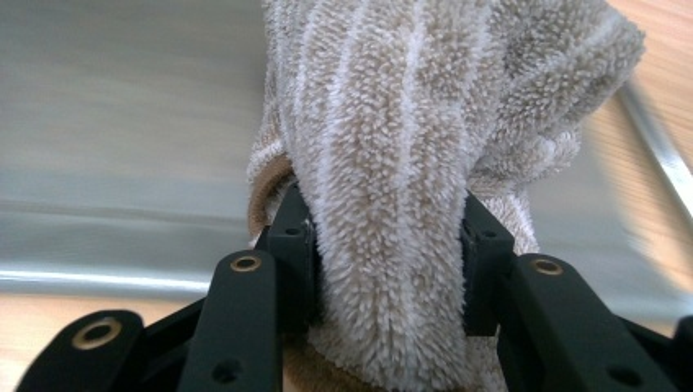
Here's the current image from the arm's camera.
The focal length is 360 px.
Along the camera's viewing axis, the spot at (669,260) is 0.140 m out.
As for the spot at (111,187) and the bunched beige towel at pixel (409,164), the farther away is the spot at (111,187).
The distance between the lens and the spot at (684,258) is 0.141 m.
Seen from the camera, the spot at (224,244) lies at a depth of 0.117 m.
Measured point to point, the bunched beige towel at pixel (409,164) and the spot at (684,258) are 0.143 m apart.
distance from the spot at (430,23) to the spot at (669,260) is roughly 0.142 m
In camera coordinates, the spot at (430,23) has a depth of 0.075 m.
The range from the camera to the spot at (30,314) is 0.101 m.
